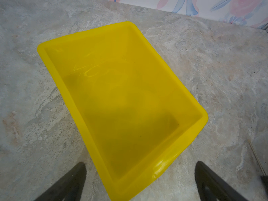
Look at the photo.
On which side, left or right, of the fingers is the screwdriver at pixel (257, 157)?
a. left b. right
b. right
Side offset from my fingertips to the bin at pixel (41, 49)?
a. 0.15 m left b. 0.15 m right
a. 0.15 m left
Please estimate how far the screwdriver at pixel (257, 157) lies ahead of the gripper tips along its pointing axis.
a. 0.17 m b. 0.06 m c. 0.12 m d. 0.08 m
c. 0.12 m
How far is the bin at pixel (41, 49) displaced vertically from the end effector's aim, in the end effector frame?
a. 0.08 m up b. 0.08 m down
a. 0.08 m up
What advance is still needed to bring the fingertips level with the bin at pixel (41, 49)?
a. 0.13 m b. 0.07 m
a. 0.13 m
